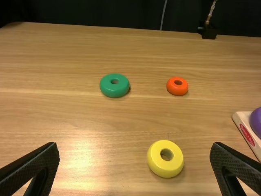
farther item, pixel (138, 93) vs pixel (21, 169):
Pixel (138, 93).
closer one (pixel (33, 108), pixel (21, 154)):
Pixel (21, 154).
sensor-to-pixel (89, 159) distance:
0.215 m.
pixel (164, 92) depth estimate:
0.325 m.
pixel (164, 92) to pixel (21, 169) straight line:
0.289 m.
